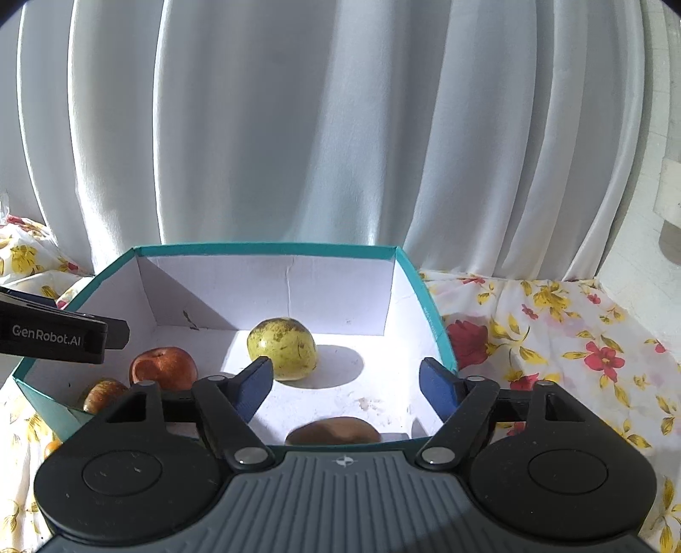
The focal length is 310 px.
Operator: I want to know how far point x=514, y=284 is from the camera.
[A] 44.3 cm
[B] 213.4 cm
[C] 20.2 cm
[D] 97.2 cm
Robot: A
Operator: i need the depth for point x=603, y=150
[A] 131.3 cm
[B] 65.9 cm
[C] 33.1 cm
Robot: C
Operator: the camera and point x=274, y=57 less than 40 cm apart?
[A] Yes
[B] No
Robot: A
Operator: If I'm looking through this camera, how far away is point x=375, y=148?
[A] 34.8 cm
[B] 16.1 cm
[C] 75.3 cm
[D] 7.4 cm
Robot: A
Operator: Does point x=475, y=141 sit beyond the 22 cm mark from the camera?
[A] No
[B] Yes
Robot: B
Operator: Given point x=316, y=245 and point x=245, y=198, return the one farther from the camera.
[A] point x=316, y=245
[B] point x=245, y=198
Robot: B
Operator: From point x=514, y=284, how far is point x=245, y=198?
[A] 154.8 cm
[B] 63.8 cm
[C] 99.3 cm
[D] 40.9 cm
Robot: D
